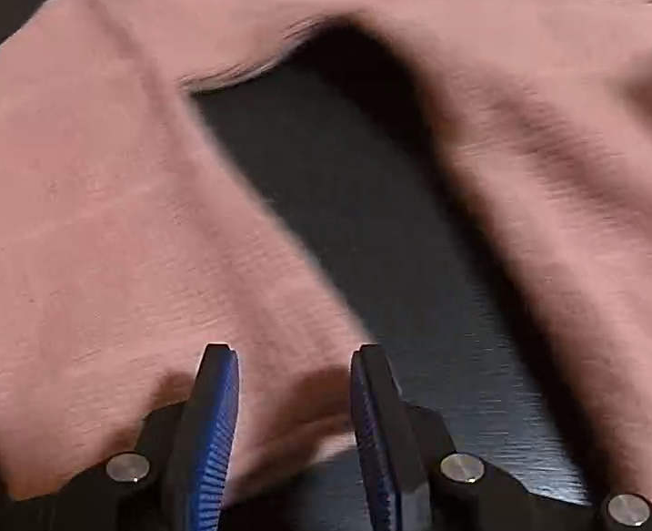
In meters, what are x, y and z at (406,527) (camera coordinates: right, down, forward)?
(0.012, 0.039, 0.076)

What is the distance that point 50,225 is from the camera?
175 millimetres

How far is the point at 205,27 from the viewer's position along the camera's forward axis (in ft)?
0.785

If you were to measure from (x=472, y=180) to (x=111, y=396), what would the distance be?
0.138 m

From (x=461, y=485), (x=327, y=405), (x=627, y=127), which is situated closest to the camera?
(x=461, y=485)

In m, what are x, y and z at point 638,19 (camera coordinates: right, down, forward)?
(0.200, -0.148, 0.289)

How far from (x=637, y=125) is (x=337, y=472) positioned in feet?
0.644

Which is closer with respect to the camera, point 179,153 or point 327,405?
point 327,405

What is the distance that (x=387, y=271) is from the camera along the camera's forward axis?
0.181 m

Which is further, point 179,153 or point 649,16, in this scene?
point 649,16

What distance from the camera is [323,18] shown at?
229 mm

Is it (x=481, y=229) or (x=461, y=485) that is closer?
(x=461, y=485)

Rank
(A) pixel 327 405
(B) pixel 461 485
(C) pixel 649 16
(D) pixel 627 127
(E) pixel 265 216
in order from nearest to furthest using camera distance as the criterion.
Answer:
(B) pixel 461 485
(A) pixel 327 405
(E) pixel 265 216
(D) pixel 627 127
(C) pixel 649 16

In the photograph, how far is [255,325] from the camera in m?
0.158

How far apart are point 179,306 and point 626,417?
0.439 feet

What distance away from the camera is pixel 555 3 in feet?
0.938

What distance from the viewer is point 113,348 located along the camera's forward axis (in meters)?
0.151

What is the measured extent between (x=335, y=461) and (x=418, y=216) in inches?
3.56

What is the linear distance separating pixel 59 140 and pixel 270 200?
0.087 m

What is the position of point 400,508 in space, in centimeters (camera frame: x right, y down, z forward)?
(1.1, 3.7, 7.8)

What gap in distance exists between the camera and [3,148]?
0.192 metres

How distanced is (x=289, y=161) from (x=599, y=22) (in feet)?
0.707

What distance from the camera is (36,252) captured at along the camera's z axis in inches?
6.66
